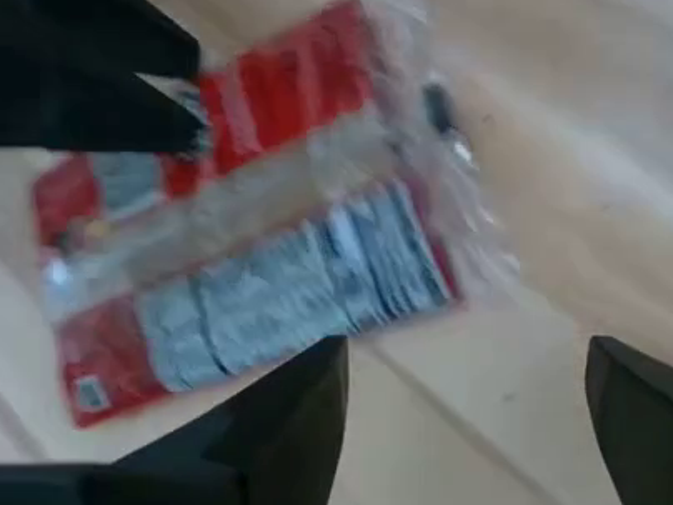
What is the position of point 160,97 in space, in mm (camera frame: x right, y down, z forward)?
(-48, -43, 159)

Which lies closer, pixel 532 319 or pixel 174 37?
pixel 532 319

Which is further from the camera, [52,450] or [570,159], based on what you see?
[52,450]

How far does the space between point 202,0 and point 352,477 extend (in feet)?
0.653

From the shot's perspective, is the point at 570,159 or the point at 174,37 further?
the point at 174,37

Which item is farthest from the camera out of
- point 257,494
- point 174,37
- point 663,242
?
point 174,37

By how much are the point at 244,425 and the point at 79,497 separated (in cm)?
3.4

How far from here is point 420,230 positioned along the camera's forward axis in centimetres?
16.3

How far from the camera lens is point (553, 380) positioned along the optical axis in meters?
0.143

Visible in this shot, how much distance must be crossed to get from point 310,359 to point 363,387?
0.090 metres

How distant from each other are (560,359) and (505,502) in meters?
0.045

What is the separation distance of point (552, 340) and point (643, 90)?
0.238ft

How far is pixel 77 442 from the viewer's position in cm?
25.5

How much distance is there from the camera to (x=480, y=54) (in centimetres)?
16.4

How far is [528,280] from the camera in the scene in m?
0.150

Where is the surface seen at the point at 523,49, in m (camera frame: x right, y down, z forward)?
(0.056, -0.061, 0.157)

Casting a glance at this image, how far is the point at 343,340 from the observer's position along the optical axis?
4.07 inches

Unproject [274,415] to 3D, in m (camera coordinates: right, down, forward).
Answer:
(-0.008, 0.021, 0.072)

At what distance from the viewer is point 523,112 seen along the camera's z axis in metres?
0.155

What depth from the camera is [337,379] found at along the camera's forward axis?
0.305ft

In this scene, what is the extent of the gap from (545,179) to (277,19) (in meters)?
0.125

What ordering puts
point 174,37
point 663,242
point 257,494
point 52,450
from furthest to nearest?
point 52,450
point 174,37
point 663,242
point 257,494

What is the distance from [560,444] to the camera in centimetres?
14.0
